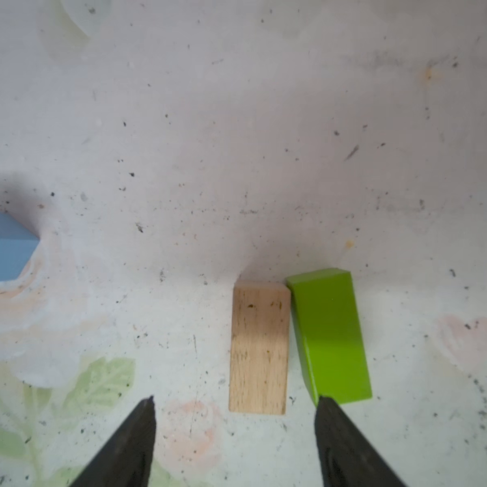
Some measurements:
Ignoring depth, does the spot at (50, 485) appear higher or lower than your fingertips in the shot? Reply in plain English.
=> In the shot, the spot at (50, 485) appears lower than the fingertips.
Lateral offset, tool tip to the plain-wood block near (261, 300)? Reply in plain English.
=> The arm's lateral step to align the jaws with the plain-wood block near (261, 300) is 14mm to the right.
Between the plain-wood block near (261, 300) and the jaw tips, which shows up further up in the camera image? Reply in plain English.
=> In the camera image, the plain-wood block near (261, 300) appears further up.
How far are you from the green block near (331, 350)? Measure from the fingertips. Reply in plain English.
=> The green block near (331, 350) is located 65mm from the end effector's fingertips.
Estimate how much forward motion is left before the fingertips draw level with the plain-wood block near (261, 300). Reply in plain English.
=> The remaining forward travel before the fingers are even with the plain-wood block near (261, 300) is 52mm.
